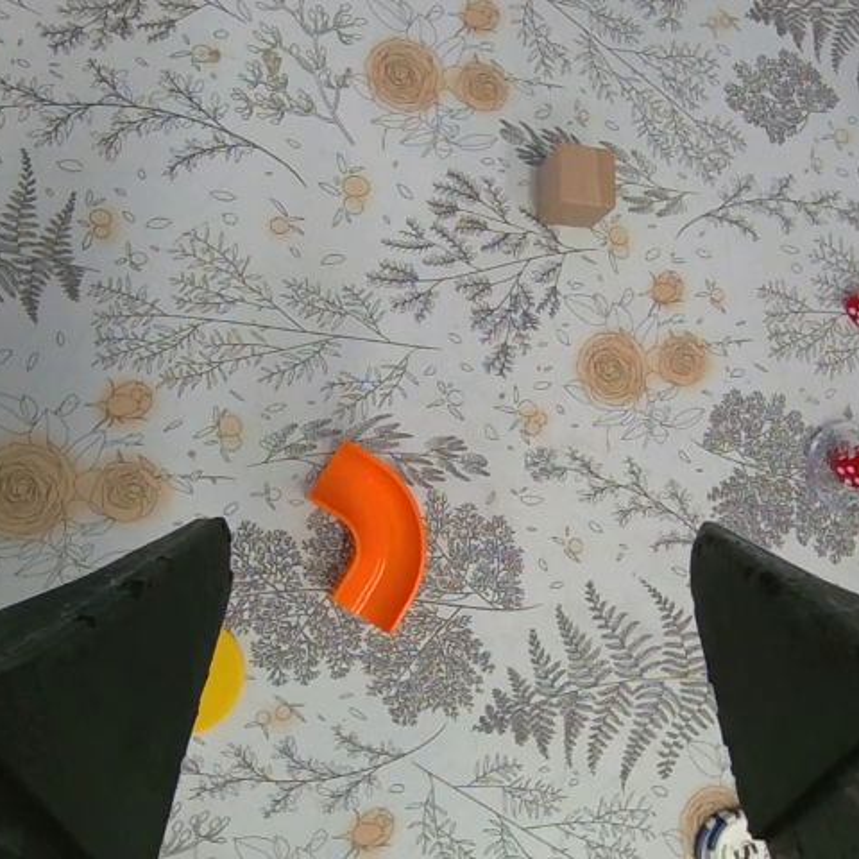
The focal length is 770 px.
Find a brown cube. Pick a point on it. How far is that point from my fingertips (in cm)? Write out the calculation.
Where the fingertips would meet: pixel (453, 535), depth ≈ 14.9 cm
Brown cube: pixel (577, 183), depth ≈ 37.1 cm
Forward = object depth - fingertip depth = 37.1 - 14.9 = 22.2 cm
Right of the fingertips ≈ 5.6 cm
Down from the fingertips ≈ -14.2 cm
Straight-line distance = √(forward² + right² + down²) = √(22.2² + 5.6² + (-14.2)²) = 26.9 cm
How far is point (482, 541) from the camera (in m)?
0.372
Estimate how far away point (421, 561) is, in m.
0.347
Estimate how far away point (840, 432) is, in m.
0.429
